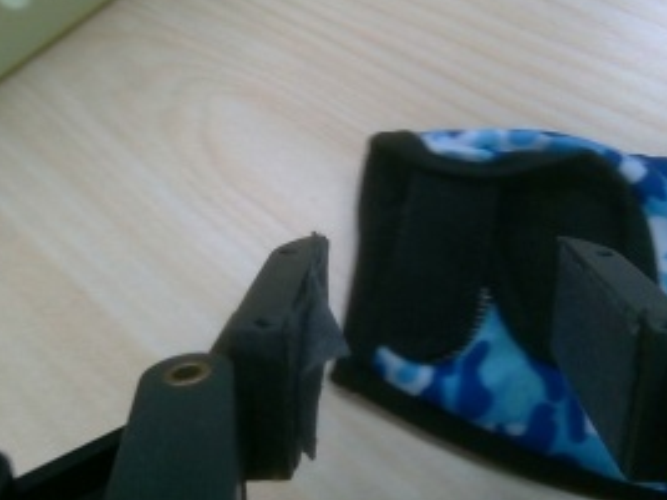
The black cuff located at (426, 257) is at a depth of 0.13 metres.
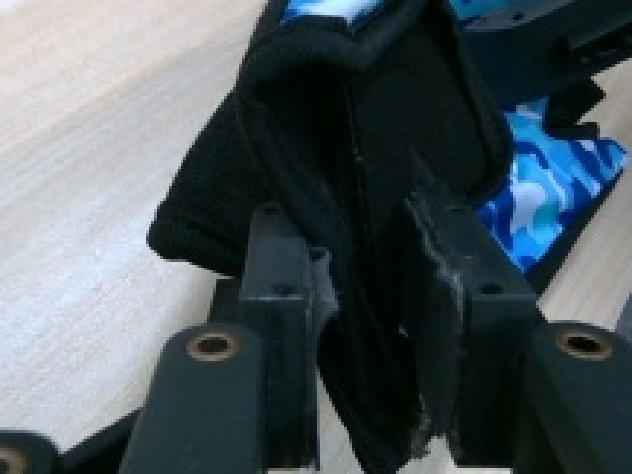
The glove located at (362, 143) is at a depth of 0.09 metres.
